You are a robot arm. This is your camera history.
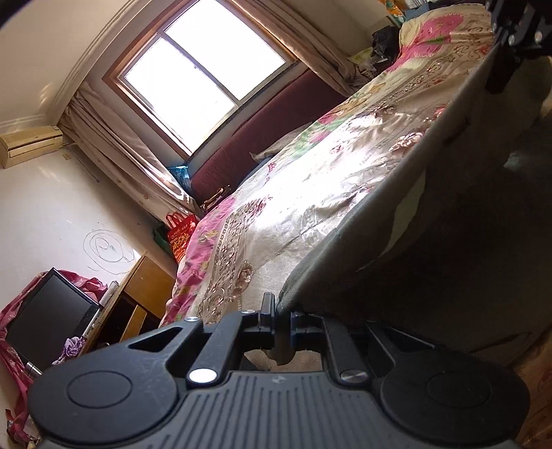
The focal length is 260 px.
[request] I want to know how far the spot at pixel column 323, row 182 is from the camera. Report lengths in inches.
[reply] The depth at the spot at pixel column 323, row 182 is 23.4 inches.
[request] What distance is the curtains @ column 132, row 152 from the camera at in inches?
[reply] The camera's distance to the curtains @ column 132, row 152 comes out to 82.3 inches.
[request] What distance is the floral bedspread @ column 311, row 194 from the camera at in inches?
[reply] From the look of it, the floral bedspread @ column 311, row 194 is 22.9 inches from the camera.
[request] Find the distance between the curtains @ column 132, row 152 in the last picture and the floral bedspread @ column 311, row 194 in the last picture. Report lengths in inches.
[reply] The distance from the curtains @ column 132, row 152 in the last picture to the floral bedspread @ column 311, row 194 in the last picture is 88.1 inches.
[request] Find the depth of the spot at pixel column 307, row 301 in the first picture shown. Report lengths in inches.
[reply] Looking through the camera, the spot at pixel column 307, row 301 in the first picture shown is about 5.0 inches away.
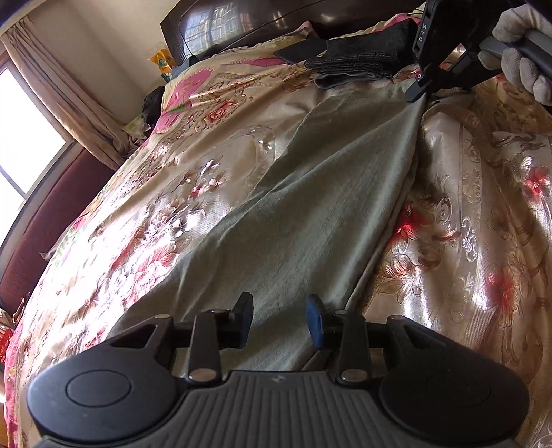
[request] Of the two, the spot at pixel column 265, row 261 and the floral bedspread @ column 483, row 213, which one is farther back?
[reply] Given the spot at pixel column 265, row 261 and the floral bedspread @ column 483, row 213, the farther one from the lens is the spot at pixel column 265, row 261.
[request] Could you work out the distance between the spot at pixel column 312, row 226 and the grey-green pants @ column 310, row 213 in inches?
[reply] The grey-green pants @ column 310, row 213 lie at a distance from the spot at pixel column 312, row 226 of about 0.5 inches.
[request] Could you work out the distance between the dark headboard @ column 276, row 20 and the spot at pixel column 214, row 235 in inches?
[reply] distance from the dark headboard @ column 276, row 20 to the spot at pixel column 214, row 235 is roughly 42.5 inches
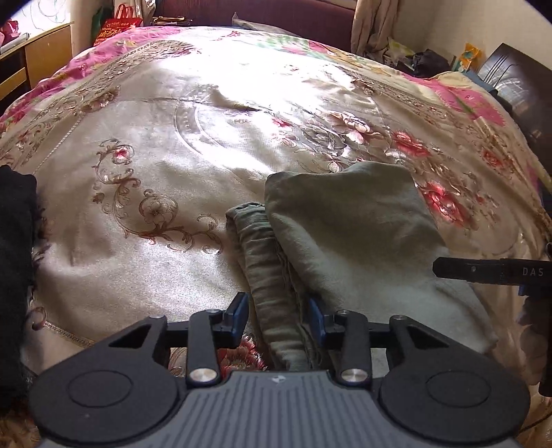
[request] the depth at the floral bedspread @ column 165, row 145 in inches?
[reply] Looking through the camera, the floral bedspread @ column 165, row 145 is about 10.5 inches away.
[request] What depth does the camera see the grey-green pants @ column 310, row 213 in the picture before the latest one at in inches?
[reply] The depth of the grey-green pants @ column 310, row 213 in the picture before the latest one is 7.6 inches.
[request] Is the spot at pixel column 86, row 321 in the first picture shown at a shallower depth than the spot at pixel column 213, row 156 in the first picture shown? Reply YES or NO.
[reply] YES
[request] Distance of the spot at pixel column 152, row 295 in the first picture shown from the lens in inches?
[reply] The estimated depth of the spot at pixel column 152, row 295 in the first picture shown from the camera is 50.0 inches.
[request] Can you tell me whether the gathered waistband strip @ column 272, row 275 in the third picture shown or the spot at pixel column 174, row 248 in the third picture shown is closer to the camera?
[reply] Comparing the gathered waistband strip @ column 272, row 275 in the third picture shown with the spot at pixel column 174, row 248 in the third picture shown, the nearer to the camera is the gathered waistband strip @ column 272, row 275 in the third picture shown.
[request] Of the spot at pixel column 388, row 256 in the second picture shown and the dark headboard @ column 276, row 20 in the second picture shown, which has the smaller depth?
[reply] Between the spot at pixel column 388, row 256 in the second picture shown and the dark headboard @ column 276, row 20 in the second picture shown, the one more in the foreground is the spot at pixel column 388, row 256 in the second picture shown.
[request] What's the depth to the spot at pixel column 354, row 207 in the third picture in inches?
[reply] From where the picture was taken, the spot at pixel column 354, row 207 in the third picture is about 7.9 inches away.
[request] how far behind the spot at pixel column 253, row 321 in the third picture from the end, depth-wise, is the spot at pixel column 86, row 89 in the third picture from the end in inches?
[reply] Measured from the camera, the spot at pixel column 86, row 89 in the third picture from the end sits behind the spot at pixel column 253, row 321 in the third picture from the end by 66.8 inches.
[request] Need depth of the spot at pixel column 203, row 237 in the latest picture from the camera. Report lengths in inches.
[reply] The spot at pixel column 203, row 237 in the latest picture lies at roughly 8.4 inches from the camera.
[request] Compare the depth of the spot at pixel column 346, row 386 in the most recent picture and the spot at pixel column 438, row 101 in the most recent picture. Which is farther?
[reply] Of the spot at pixel column 346, row 386 in the most recent picture and the spot at pixel column 438, row 101 in the most recent picture, the more distant from the viewpoint is the spot at pixel column 438, row 101 in the most recent picture.
